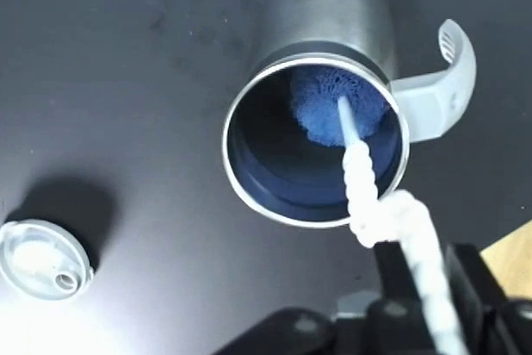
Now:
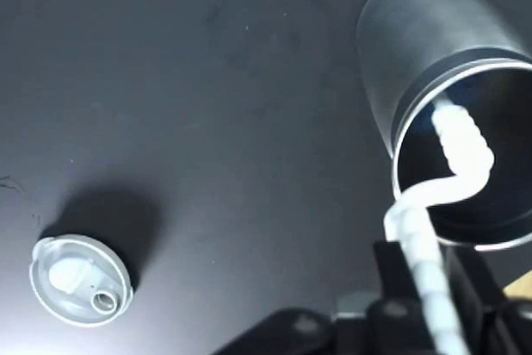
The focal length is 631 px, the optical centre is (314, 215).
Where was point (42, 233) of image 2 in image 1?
[7, 217]
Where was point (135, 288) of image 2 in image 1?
[95, 269]
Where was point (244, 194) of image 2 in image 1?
[193, 185]
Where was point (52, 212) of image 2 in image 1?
[15, 198]
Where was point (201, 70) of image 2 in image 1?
[148, 70]
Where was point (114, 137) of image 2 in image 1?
[69, 130]
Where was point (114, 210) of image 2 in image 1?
[73, 197]
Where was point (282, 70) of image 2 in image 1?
[225, 72]
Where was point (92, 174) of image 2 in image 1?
[51, 164]
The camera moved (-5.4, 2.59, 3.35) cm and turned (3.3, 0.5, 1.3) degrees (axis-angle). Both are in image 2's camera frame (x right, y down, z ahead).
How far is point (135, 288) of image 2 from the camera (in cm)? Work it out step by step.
Match in image 1: (95, 269)
Lens distortion: small
Without the rotation = (95, 269) rotated by (-3.3, -0.5, -1.3) degrees = (89, 311)
Parallax in x = 89 − 135 = -46 px
Pixels from centre = 89 − 314 = -225 px
Depth = (focal length × move right − pixels from centre × move ahead) ÷ parallax = (631 × (-5.4) − (-225) × 3.35) ÷ (-46) = (-3407.4 − (-753.75)) ÷ (-46) = -2653.65 ÷ (-46) = 57.7 cm
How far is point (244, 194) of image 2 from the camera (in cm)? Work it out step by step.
Match in image 1: (193, 185)
Lens distortion: small
Without the rotation = (193, 185) rotated by (-3.3, -0.5, -1.3) degrees = (187, 224)
Parallax in x = 187 − 244 = -57 px
Pixels from centre = 187 − 314 = -127 px
Depth = (focal length × move right − pixels from centre × move ahead) ÷ parallax = (631 × (-5.4) − (-127) × 3.35) ÷ (-57) = (-3407.4 − (-425.45)) ÷ (-57) = -2981.95 ÷ (-57) = 52.3 cm
